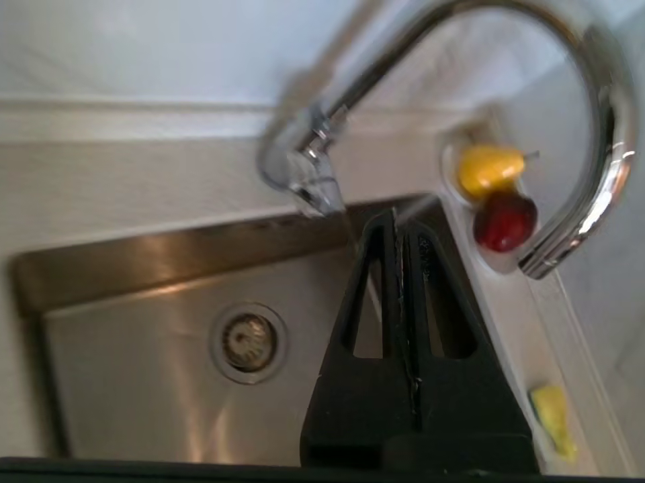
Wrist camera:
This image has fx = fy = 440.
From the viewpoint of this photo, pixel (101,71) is 34.1 cm away.
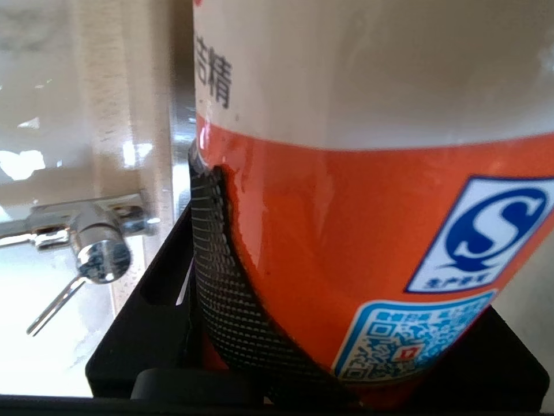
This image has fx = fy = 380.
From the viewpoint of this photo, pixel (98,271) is 30.8 cm away.
